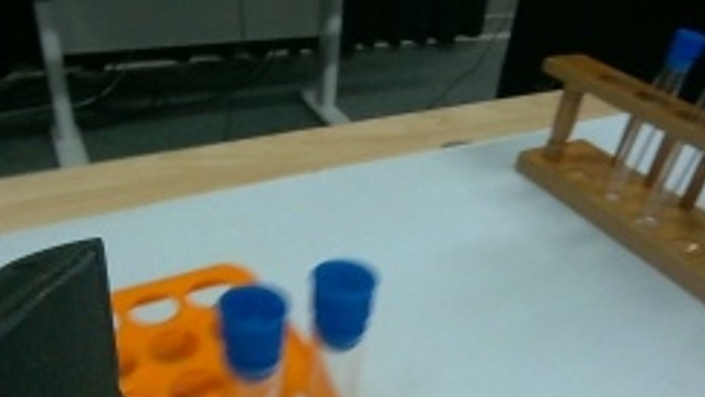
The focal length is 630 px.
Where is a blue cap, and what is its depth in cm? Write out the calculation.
Position in the image: (343, 279)
Opposite edges: (345, 262), (345, 349)
Span in pixels = 349 - 262 = 87 px
Real span ≈ 2.2 cm
Distance = focal length * real span / span in pixels = 630 * 2.2 / 87 = 15.9 cm
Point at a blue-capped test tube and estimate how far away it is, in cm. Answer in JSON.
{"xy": [689, 42], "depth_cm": 35.1}
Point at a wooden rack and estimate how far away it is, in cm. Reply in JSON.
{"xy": [694, 244], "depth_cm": 38.1}
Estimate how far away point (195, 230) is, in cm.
36.5
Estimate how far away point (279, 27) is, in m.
1.808
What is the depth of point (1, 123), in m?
1.747
